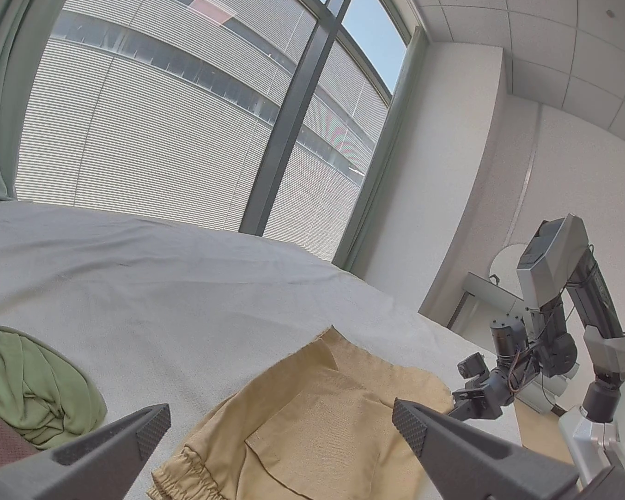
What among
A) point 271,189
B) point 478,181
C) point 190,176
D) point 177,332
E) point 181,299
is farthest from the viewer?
point 478,181

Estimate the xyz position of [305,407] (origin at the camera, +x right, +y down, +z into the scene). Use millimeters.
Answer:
(-4, 179, 239)

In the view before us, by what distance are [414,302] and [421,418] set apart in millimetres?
2097

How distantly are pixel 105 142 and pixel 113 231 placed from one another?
20.31 inches

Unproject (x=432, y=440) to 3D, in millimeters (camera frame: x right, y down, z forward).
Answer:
(42, 60, 60)

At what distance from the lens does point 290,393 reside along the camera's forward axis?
24.3cm

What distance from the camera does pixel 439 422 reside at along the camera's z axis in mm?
64

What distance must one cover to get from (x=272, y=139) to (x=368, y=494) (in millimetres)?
1644

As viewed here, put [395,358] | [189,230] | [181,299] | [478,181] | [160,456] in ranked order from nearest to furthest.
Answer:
1. [160,456]
2. [181,299]
3. [395,358]
4. [189,230]
5. [478,181]

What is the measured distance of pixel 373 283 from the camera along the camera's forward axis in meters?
2.151

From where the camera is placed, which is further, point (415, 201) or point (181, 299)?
point (415, 201)

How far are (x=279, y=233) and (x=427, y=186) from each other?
1.324 m

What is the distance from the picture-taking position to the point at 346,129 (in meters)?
1.870

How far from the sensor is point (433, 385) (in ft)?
1.281

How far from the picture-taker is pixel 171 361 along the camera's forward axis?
243mm

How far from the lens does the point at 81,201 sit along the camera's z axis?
28.81 inches

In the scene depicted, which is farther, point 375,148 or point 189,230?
point 375,148

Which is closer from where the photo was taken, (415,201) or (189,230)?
(189,230)

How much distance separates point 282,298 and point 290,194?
1.183 metres

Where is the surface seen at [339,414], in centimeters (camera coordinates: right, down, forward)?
(3.7, 18.8, 23.9)

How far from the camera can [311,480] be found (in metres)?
0.142

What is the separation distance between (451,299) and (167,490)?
275.1cm

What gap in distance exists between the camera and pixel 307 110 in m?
1.521
